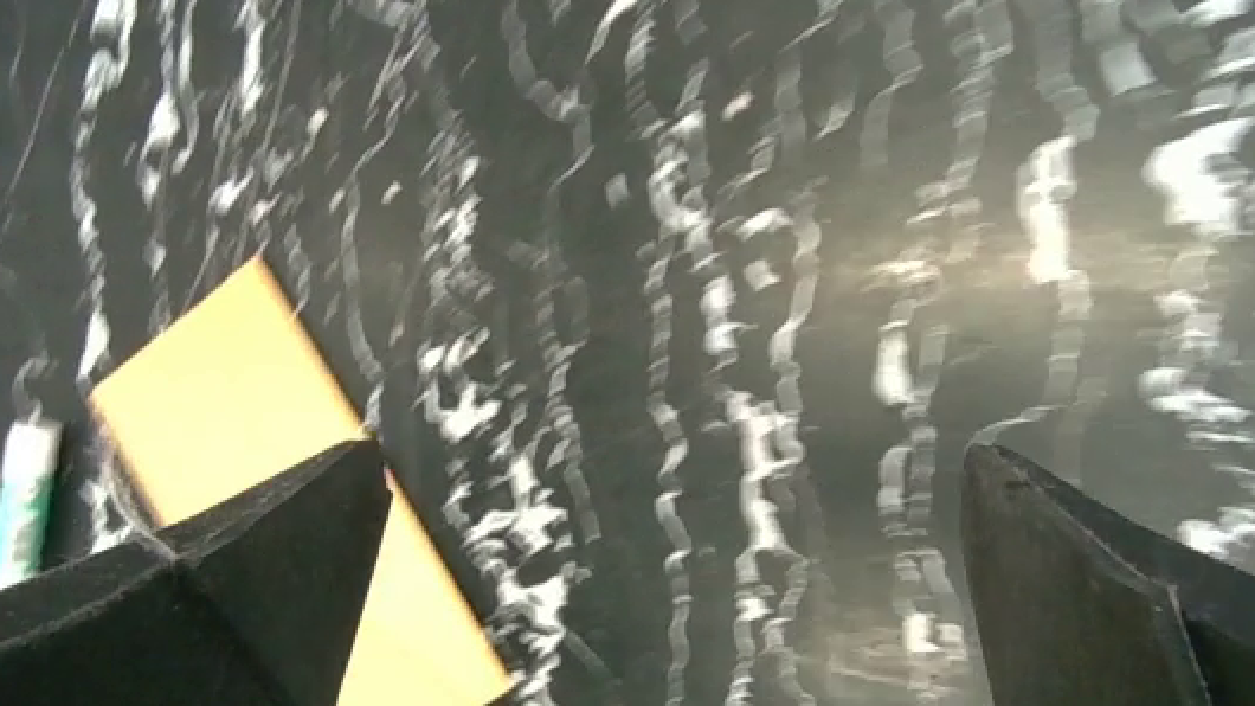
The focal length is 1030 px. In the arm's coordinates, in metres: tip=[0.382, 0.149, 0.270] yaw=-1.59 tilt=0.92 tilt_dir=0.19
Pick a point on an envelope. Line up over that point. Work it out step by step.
Envelope: pixel (219, 408)
Going straight down, the gripper lands at: (864, 400)
Error right in the picture: about -0.289 m
Error up in the picture: about -0.006 m
Picture right, in the arm's axes = (cos(yaw), sin(yaw)) = (cos(-1.59), sin(-1.59)) = (-0.019, -1.000)
Picture up, in the arm's axes = (-sin(yaw), cos(yaw)) = (1.000, -0.019)
Move = error right * picture right + error up * picture up = -0.289 * (-0.019, -1.000) + (-0.006) * (1.000, -0.019) = (-0.001, 0.289) m
New position = tip + move = (0.382, 0.149) + (-0.001, 0.289) = (0.381, 0.438) m
Distance to move = sqrt((-0.001)^2 + 0.289^2) = 0.289 m
Lined up before the move (within 0.02 m)? 0.289 >= 0.02, so no
